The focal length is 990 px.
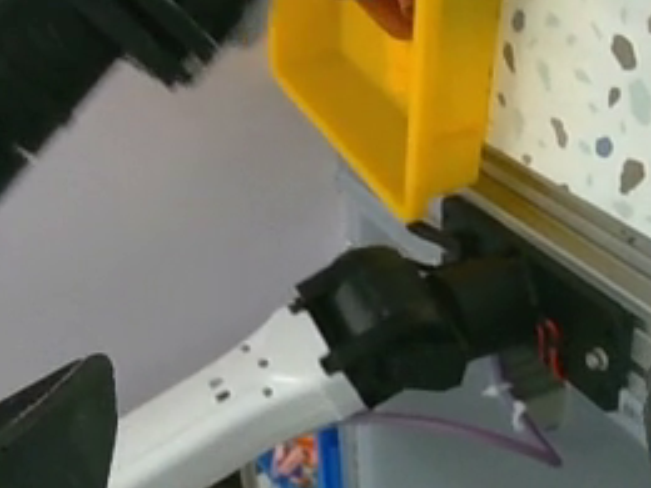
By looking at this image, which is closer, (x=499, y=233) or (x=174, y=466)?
(x=174, y=466)

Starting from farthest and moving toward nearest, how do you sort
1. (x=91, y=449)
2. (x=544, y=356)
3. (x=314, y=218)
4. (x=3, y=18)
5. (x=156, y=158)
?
(x=314, y=218) > (x=156, y=158) > (x=544, y=356) > (x=3, y=18) > (x=91, y=449)

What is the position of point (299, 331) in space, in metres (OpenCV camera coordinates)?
(-0.015, 0.051, 0.577)

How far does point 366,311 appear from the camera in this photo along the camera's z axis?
569 millimetres

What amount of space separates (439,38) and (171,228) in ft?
1.143

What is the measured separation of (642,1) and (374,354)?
9.38 inches

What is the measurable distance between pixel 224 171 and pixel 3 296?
20.5cm

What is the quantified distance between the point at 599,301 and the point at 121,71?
1.373 feet

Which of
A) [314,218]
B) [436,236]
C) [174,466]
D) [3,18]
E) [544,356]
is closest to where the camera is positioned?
[3,18]

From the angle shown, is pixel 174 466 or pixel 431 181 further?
pixel 431 181

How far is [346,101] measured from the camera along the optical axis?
2.530 feet

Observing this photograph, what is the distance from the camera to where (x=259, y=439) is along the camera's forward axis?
57.4 centimetres

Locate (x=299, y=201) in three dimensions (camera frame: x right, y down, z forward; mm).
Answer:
(-23, -38, 889)

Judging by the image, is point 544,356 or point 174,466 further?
point 544,356

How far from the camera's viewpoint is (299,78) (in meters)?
0.806

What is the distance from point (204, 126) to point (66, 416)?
71.3 centimetres

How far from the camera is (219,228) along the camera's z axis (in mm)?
866

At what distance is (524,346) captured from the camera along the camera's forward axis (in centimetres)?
64.3

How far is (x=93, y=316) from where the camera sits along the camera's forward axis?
0.843 metres

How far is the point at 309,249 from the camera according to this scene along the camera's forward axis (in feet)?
2.988

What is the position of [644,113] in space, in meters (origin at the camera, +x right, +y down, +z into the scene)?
(0.166, -0.068, 0.503)

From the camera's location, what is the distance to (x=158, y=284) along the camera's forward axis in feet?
2.819

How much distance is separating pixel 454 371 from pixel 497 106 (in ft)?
0.572
